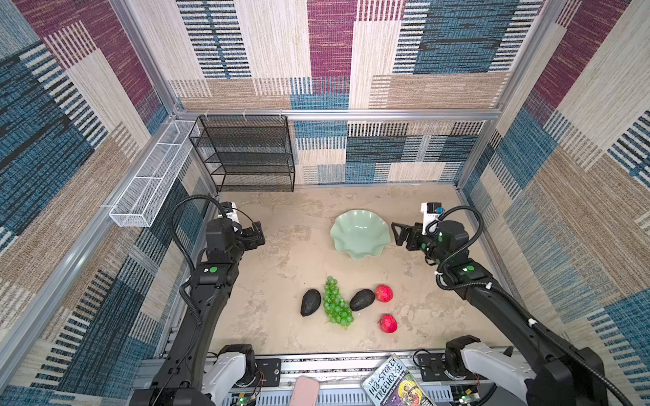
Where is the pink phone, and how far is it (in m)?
(306, 391), 0.701 m
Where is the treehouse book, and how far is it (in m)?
(392, 384), 0.709 m
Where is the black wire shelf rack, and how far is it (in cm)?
(241, 153), 112.5 cm
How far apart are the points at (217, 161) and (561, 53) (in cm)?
123.2
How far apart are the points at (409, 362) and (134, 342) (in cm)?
82.3
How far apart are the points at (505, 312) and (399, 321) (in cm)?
39.5
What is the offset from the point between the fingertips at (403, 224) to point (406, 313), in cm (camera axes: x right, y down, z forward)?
1.9, 29.7, 3.9
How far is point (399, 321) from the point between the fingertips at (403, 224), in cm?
31.7
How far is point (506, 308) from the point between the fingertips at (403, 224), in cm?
36.6
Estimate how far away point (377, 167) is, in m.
1.209
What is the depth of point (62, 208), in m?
0.551
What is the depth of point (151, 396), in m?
0.375
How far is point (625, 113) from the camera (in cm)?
56.5
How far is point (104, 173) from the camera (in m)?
0.661
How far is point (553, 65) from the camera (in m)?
0.747
